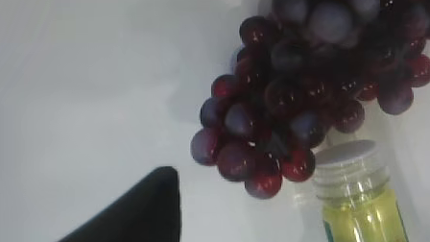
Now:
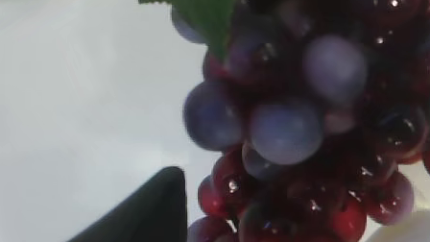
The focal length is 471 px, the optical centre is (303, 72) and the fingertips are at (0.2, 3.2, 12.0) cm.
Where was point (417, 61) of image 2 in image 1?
[401, 21]
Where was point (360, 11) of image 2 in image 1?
out of view
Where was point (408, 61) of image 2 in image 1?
[395, 21]
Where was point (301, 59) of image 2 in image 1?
out of view
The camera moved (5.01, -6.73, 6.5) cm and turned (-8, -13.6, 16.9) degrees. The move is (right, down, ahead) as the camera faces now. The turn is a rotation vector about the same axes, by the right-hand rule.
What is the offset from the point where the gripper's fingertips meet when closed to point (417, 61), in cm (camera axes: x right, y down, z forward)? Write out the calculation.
Match in image 1: (401, 21)
Lens distortion: small
With the camera's turn undone = (401, 21) rotated by (8, 13.6, -16.9) degrees = (497, -100)
Shift in y = -100 - 61 = -161 px
Pixels from centre = -100 - 72 = -172 px
Depth = (focal length * move down - pixels from centre * move ahead) / shift = (471 * (-6.73) - (-172) * 6.5) / (-161) = (-3169.83 - (-1118)) / (-161) = -2051.83 / (-161) = 12.7 cm
Right of the camera = (x - centre x) * depth / focal length = (417 - 303) * 12.7 / 471 = 3.1 cm
Down from the camera = (y - centre y) * depth / focal length = (61 - 72) * 12.7 / 471 = -0.3 cm
From the fingertips = (right, down, depth) - fingertips = (3.1, -0.3, 12.7) - (0.2, 3.2, 12.0) = (2.9, -3.5, 0.7) cm
Between the fingers? no
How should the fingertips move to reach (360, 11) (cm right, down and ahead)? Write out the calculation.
Match in image 1: out of view, so can't triangulate
Depth by eye ≈ 11.5 cm
Right of the camera = (x - centre x) * depth / focal length = (360 - 303) * 11.5 / 471 = 1.4 cm
Down from the camera = (y - centre y) * depth / focal length = (11 - 72) * 11.5 / 471 = -1.5 cm
From the fingertips = (right, down, depth) - fingertips = (1.4, -1.5, 11.5) - (0.2, 3.2, 12.0) = (1.2, -4.7, -0.5) cm
Between the fingers? no
